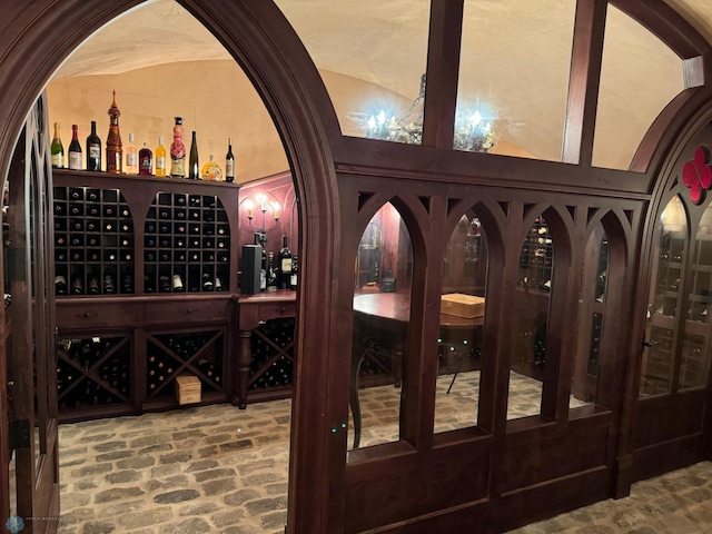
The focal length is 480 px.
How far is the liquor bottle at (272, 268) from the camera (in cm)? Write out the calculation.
Edges: (272, 251), (271, 289)
Physical span ≈ 36.7 cm
Apparent span = √((272 - 271)² + (289 - 251)²) = 38 px
Distance = focal length · physical span / apparent span = 480 · 36.7 / 38 = 463.6 cm
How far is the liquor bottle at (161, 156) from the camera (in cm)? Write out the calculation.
Edges: (160, 136), (160, 176)
Physical span ≈ 34.6 cm
Apparent span = 176 - 136 = 40 px
Distance = focal length · physical span / apparent span = 480 · 34.6 / 40 = 415.2 cm
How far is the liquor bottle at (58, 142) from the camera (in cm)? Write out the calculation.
Edges: (55, 122), (58, 168)
Physical span ≈ 36.3 cm
Apparent span = √((58 - 55)² + (168 - 122)²) = 46 px
Distance = focal length · physical span / apparent span = 480 · 36.3 / 46 = 378.8 cm
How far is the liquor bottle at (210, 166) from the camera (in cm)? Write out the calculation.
Edges: (211, 155), (211, 180)
Physical span ≈ 23.9 cm
Apparent span = 180 - 155 = 25 px
Distance = focal length · physical span / apparent span = 480 · 23.9 / 25 = 458.9 cm
